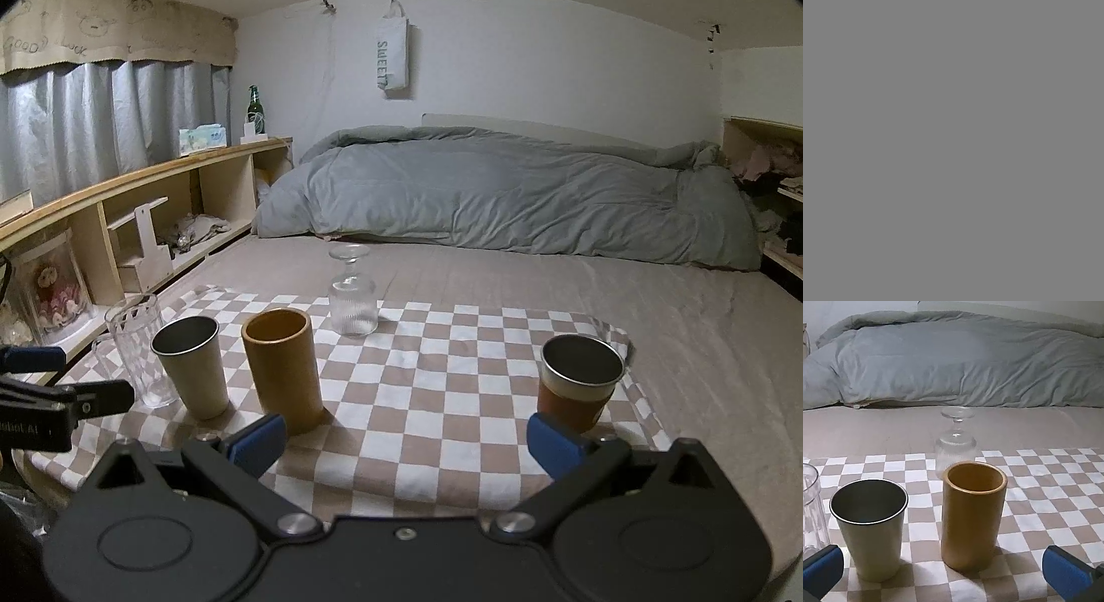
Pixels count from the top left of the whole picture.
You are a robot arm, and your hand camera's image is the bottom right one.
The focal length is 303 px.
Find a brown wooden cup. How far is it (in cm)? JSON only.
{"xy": [973, 514], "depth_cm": 31.4}
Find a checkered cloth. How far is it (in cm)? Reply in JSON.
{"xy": [1045, 490], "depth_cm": 51.8}
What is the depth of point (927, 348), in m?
1.13
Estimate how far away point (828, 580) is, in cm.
12.3
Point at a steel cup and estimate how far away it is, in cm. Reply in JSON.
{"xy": [870, 528], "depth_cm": 28.3}
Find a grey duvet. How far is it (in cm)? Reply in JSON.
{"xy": [984, 364], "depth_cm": 113.9}
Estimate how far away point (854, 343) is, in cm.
108.3
